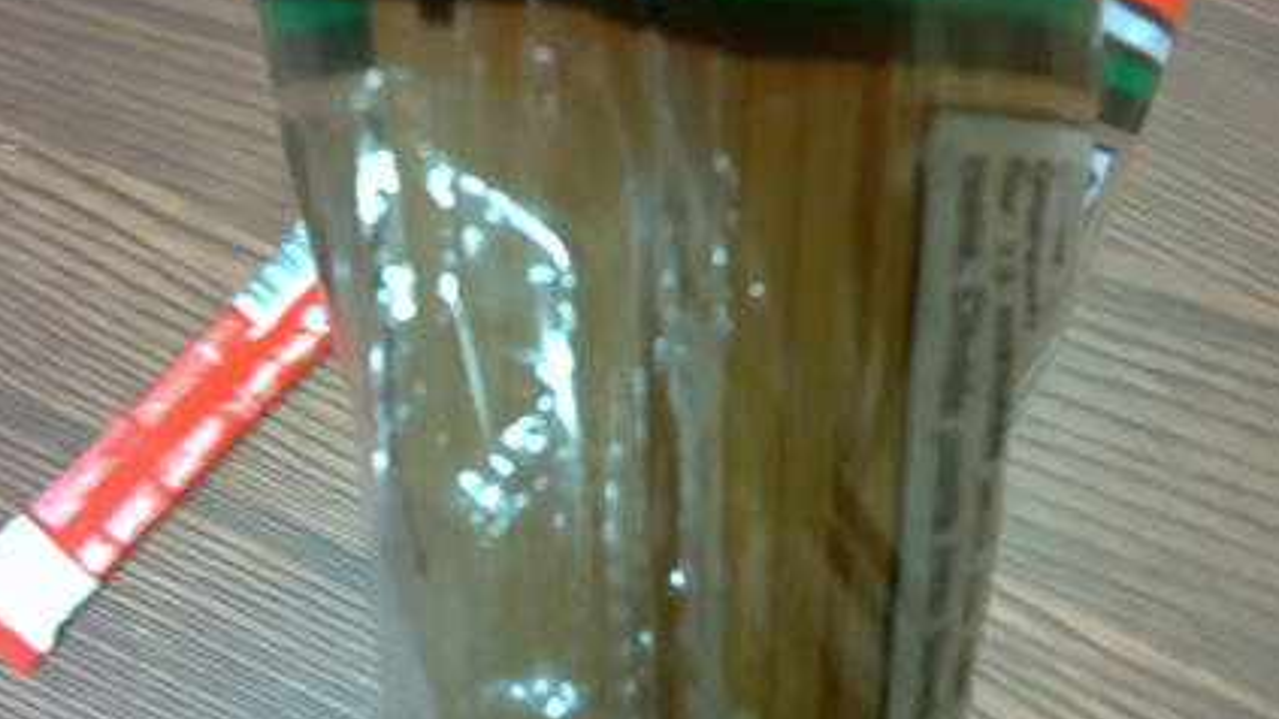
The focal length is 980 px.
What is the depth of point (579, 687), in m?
0.061
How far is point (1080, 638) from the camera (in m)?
0.304
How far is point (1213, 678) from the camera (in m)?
0.306
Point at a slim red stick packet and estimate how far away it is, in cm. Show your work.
Location: (22, 584)
Edges: (121, 416), (190, 484)
Size in pixels = √((190 - 121)² + (484 - 416)²) = 97 px
True size ≈ 2.8 cm
Distance from the camera = focal length × true size / size in pixels = 980 × 2.8 / 97 = 28.3 cm
